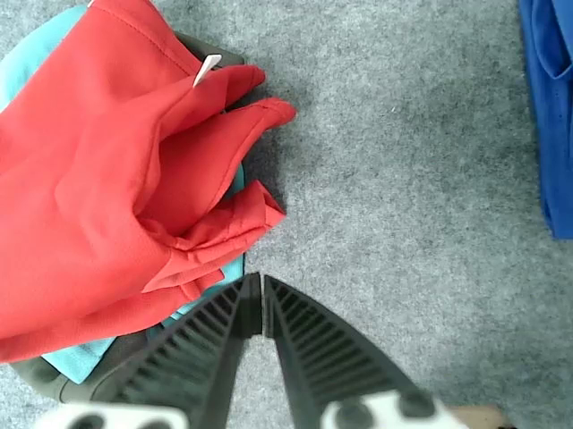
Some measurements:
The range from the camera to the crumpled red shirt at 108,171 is 0.145 m.
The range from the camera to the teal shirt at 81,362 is 0.220 m.
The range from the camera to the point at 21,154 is 0.201 m.
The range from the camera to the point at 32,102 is 0.207 m.
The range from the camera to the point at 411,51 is 0.250 m.
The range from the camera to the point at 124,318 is 0.211 m.
